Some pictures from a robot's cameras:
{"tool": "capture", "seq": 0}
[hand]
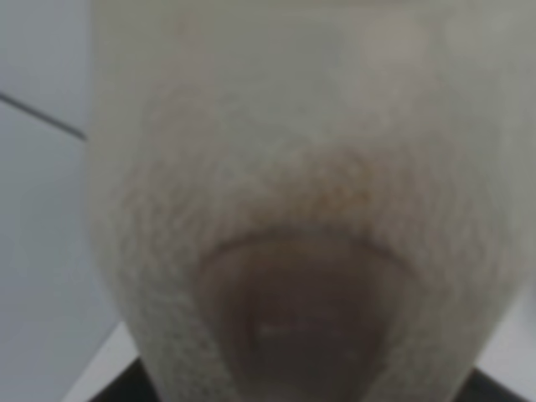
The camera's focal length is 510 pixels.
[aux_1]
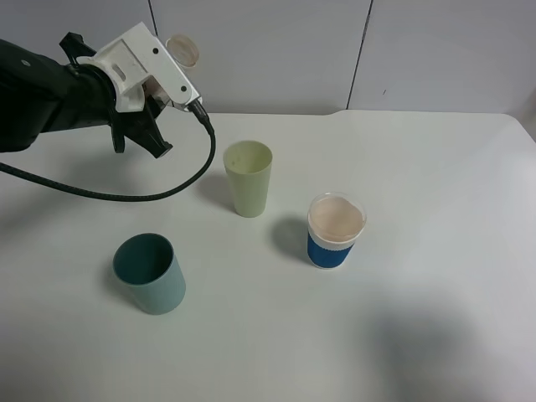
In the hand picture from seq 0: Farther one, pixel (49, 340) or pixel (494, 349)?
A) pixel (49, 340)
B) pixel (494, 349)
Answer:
A
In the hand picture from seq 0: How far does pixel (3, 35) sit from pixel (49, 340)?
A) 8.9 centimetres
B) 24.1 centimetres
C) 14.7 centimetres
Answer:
B
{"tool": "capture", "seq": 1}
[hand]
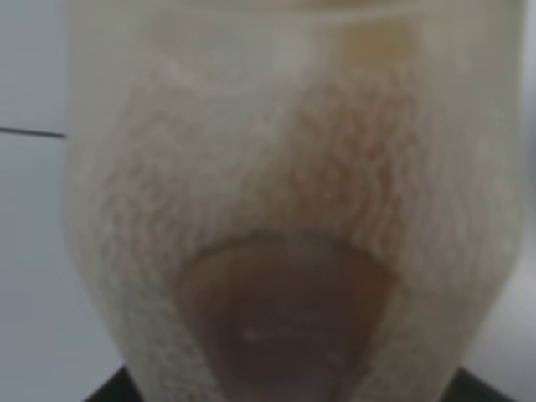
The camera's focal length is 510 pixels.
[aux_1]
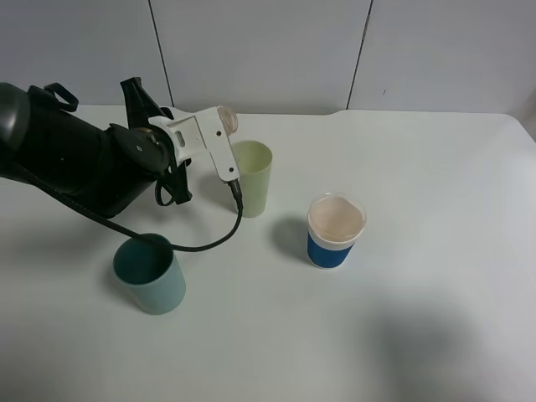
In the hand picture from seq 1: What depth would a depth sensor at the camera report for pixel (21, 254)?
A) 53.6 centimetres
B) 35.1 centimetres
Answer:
B
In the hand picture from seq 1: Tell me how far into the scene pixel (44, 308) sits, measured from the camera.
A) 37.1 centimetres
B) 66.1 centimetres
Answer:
A
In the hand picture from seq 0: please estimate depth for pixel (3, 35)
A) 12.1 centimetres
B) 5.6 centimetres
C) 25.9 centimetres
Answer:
C
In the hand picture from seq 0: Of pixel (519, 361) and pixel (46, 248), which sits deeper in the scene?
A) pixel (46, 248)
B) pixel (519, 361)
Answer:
A
